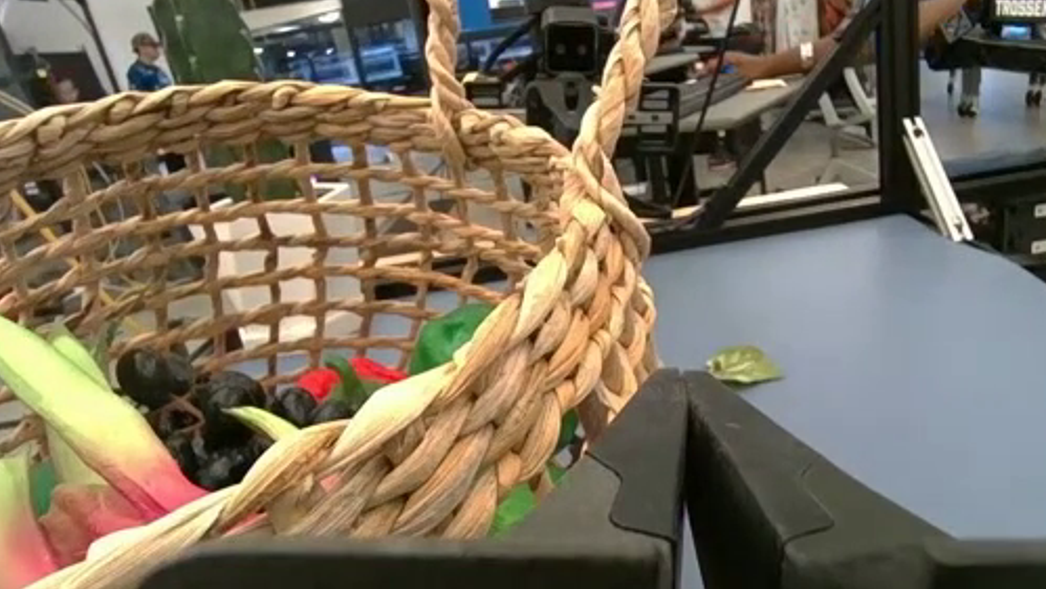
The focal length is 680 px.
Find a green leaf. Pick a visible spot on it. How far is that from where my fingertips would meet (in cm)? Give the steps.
Where the fingertips would meet: at (676, 408), depth: about 11.0 cm
Green leaf: at (741, 365), depth: about 47.2 cm
Ahead = object depth - fingertip depth = 47.2 - 11.0 = 36.2 cm
Right of the fingertips: about 7.9 cm
Down from the fingertips: about 3.4 cm
Straight-line distance = sqrt(ahead^2 + right^2 + down^2) = sqrt(36.2^2 + 7.9^2 + 3.4^2) = 37.2 cm
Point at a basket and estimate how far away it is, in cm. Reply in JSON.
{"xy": [512, 206], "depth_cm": 29.1}
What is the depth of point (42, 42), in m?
3.946
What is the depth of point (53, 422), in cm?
16.5
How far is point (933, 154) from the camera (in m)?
0.685
